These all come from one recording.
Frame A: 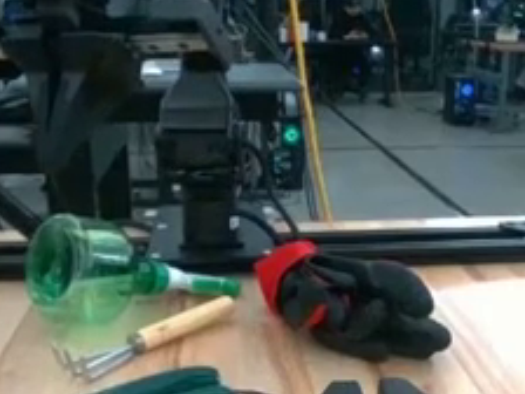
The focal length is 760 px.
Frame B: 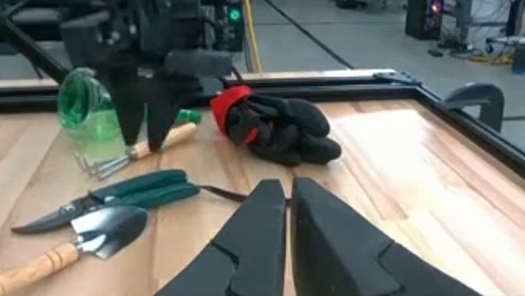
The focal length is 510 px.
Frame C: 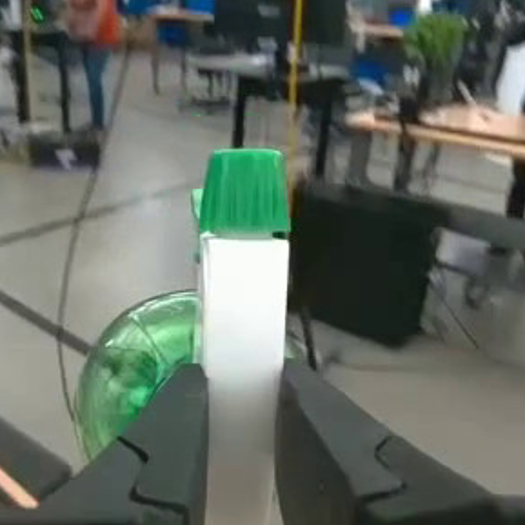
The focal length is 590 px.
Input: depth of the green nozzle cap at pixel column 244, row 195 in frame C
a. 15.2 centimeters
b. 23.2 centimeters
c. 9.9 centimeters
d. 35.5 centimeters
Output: c.
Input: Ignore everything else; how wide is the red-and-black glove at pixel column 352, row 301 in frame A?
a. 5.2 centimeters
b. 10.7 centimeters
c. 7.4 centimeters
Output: c.
